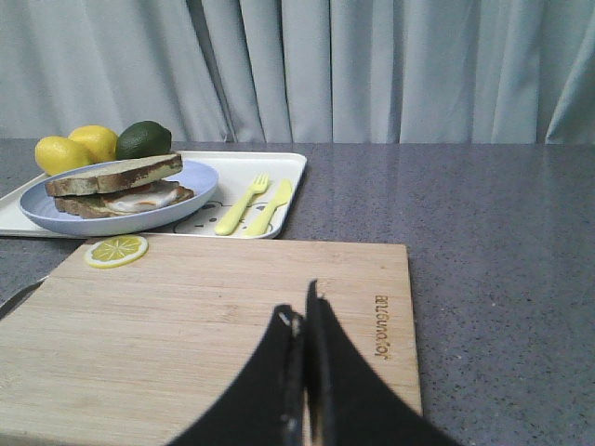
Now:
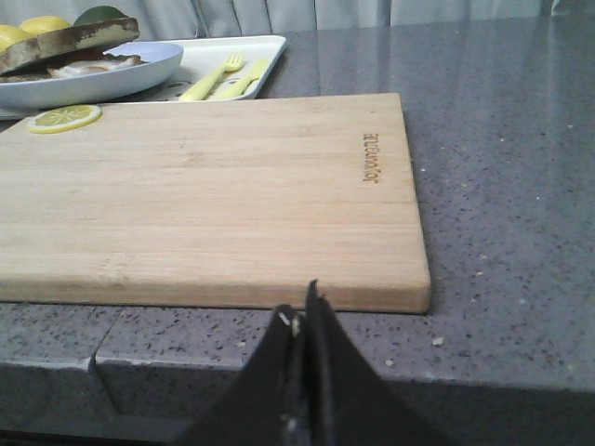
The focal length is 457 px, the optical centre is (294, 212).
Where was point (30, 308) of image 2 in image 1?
out of view
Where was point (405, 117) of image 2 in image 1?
[411, 269]
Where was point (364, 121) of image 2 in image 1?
[376, 279]
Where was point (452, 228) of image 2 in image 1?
[448, 407]
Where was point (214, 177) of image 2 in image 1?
[249, 337]
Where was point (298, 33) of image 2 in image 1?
[317, 146]
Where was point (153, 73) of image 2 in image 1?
[193, 205]
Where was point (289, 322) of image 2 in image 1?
on the gripper
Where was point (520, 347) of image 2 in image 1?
out of view
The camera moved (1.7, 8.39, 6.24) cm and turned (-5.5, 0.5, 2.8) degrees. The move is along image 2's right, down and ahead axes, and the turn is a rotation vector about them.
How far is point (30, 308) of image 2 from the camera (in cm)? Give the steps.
In image 1: out of view, so can't triangulate
Depth by eye ≈ 22.1 cm
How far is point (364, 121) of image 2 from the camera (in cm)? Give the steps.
In image 1: (376, 279)
Lens distortion: small
Corrected for the turn = (376, 279) rotated by (5.5, -0.5, -2.8) degrees = (373, 231)
Disparity in y = 231 − 121 = 110 px
Pixels from centre = 231 − 212 = 19 px
Depth = (focal length × move down − pixels from centre × move ahead) ÷ disparity = (457 × 8.39 − 19 × 6.24) ÷ 110 = (3834.23 − 118.56) ÷ 110 = 3715.67 ÷ 110 = 33.8 cm
